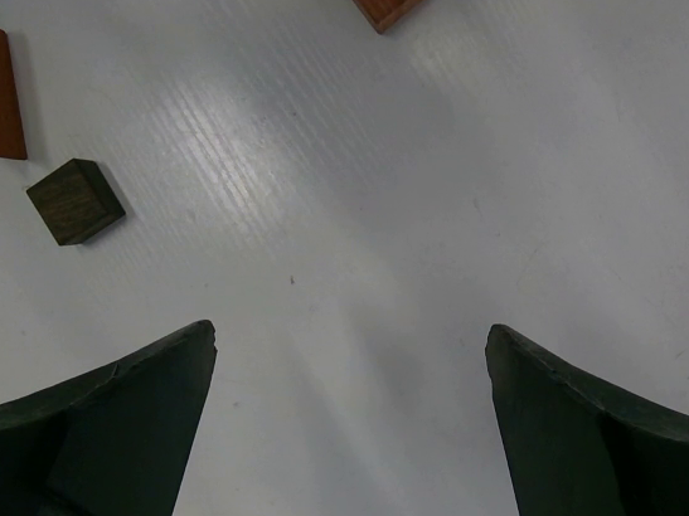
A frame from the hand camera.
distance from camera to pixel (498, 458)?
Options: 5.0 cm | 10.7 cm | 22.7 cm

22.7 cm

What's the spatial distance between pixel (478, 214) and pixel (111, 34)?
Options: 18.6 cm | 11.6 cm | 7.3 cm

18.6 cm

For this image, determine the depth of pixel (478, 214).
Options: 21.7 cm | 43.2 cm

21.7 cm

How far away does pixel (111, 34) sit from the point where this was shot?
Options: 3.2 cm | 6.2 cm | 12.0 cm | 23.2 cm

23.2 cm

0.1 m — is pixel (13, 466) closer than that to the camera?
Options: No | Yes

Yes

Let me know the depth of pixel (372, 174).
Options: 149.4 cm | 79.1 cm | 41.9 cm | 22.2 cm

22.2 cm

